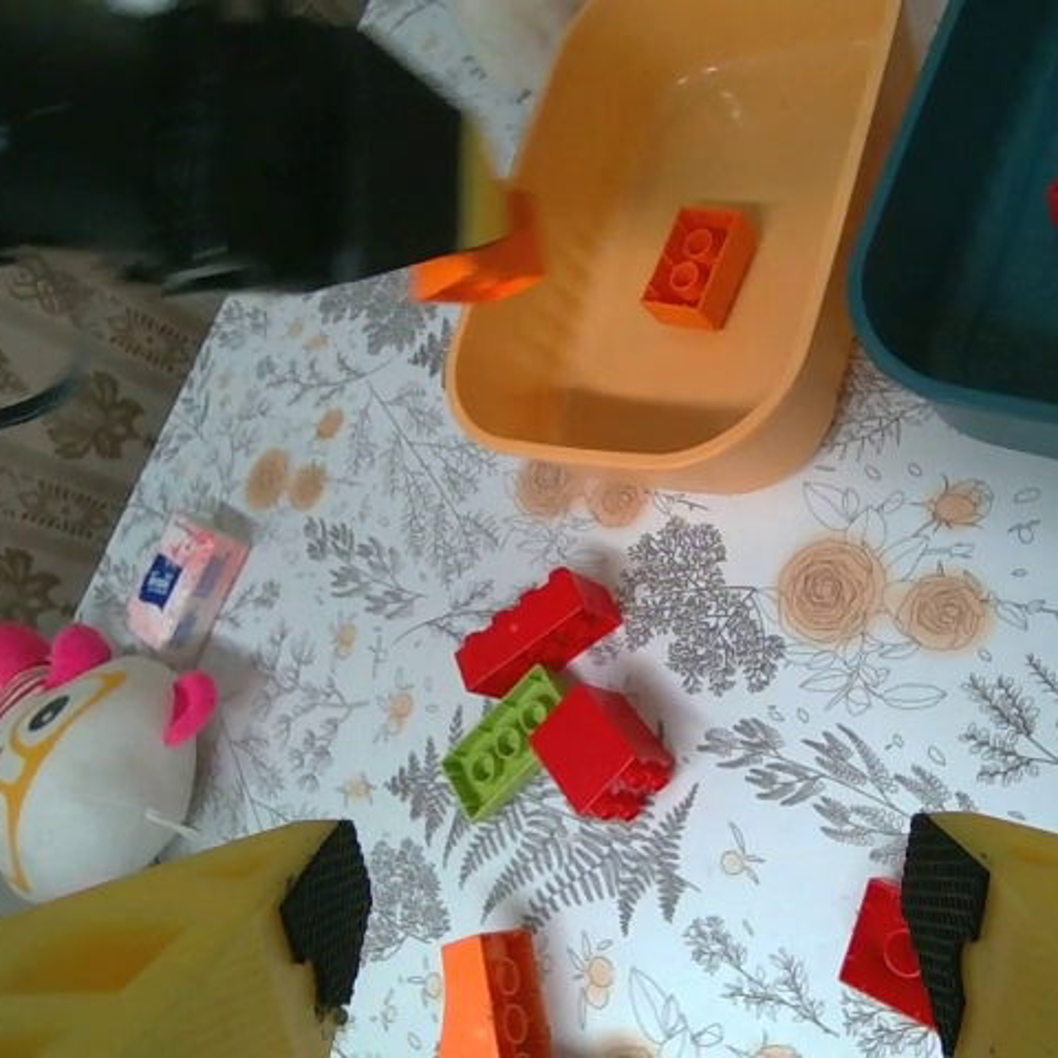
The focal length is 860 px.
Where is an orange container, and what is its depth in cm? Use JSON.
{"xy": [759, 109], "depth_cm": 40.3}
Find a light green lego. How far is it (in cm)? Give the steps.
Location: (490, 765)
Opposite edges: (459, 795), (561, 694)
Span in the image = √((561 - 459)² + (795 - 694)²) = 144 px
Real span ≈ 6.2 cm
Distance = focal length × real span / span in the image = 860 × 6.2 / 144 = 37.0 cm
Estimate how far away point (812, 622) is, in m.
0.318
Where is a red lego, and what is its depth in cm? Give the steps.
Location: (563, 616)
Opposite edges: (465, 685), (603, 586)
Span in the image = √((603 - 465)² + (685 - 586)²) = 170 px
Real span ≈ 6.9 cm
Distance = focal length × real span / span in the image = 860 × 6.9 / 170 = 34.9 cm
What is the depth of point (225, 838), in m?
0.444
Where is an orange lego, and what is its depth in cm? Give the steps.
Location: (710, 247)
Opposite edges: (676, 325), (726, 210)
Span in the image = √((726 - 676)² + (325 - 210)²) = 125 px
Real span ≈ 5.3 cm
Distance = focal length × real span / span in the image = 860 × 5.3 / 125 = 36.5 cm
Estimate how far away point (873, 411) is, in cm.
33.1
